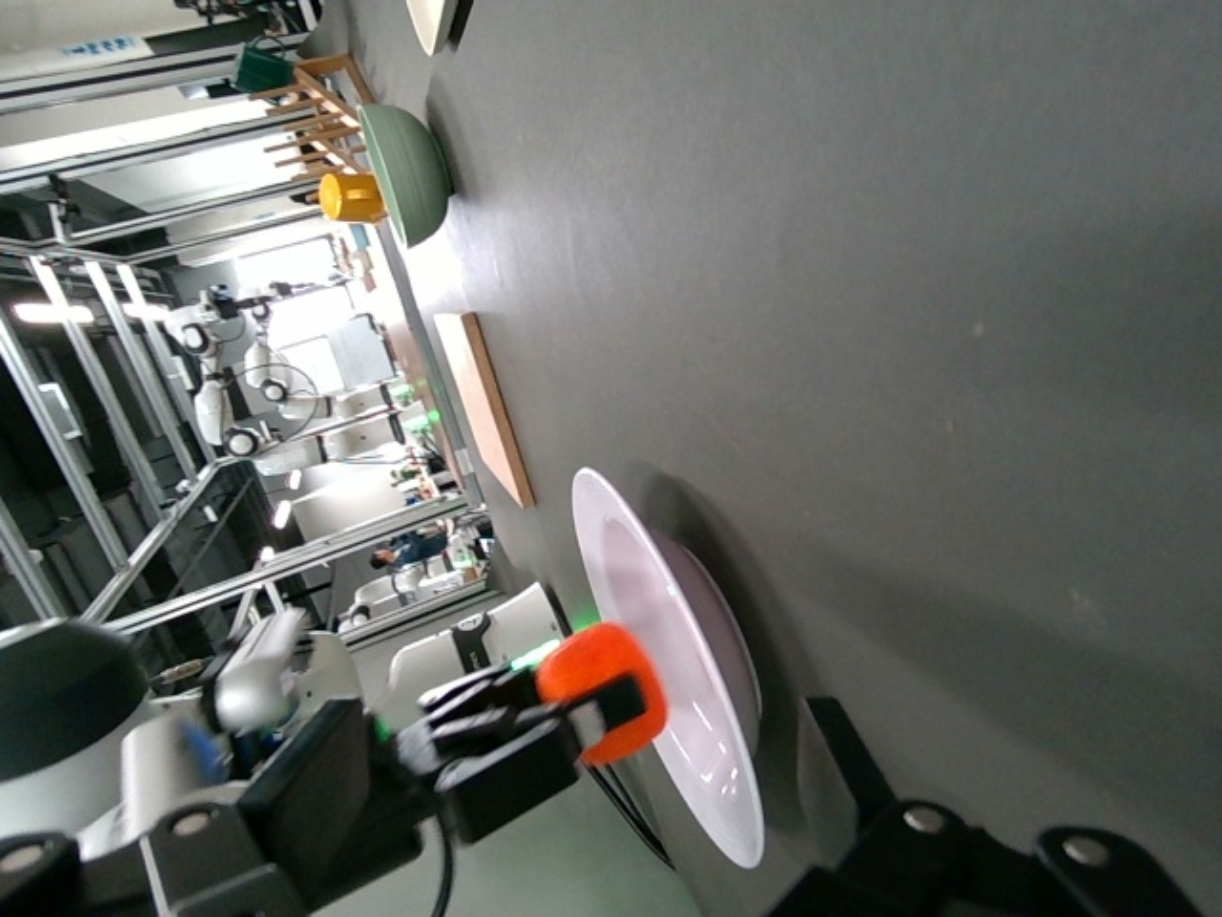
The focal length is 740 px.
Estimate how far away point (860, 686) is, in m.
0.26
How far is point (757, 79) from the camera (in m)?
0.20
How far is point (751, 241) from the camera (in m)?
0.23
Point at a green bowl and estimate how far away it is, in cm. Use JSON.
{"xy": [405, 153], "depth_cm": 65.3}
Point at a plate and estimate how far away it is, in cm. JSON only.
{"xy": [701, 746], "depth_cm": 42.0}
